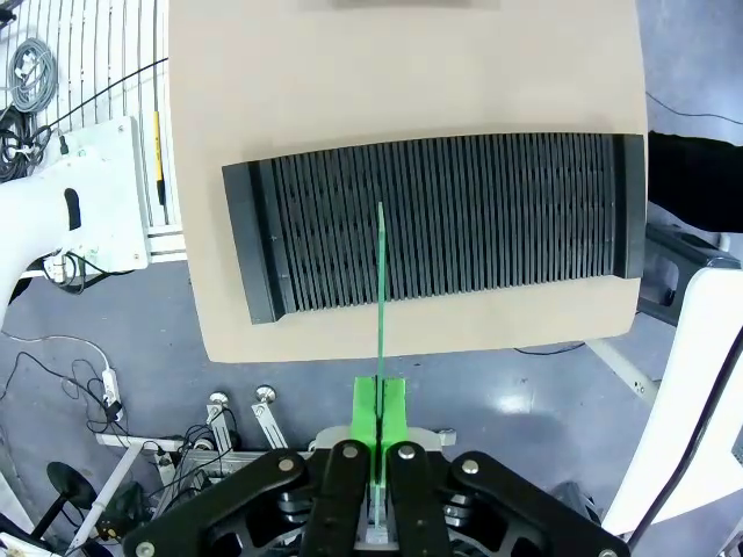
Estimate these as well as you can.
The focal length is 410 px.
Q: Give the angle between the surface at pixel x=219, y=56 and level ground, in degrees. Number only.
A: 0
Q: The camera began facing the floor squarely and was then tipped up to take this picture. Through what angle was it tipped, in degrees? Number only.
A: 17
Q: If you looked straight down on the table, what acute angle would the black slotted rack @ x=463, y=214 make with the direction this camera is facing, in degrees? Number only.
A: 88
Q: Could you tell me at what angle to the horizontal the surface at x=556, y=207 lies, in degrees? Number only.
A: 0
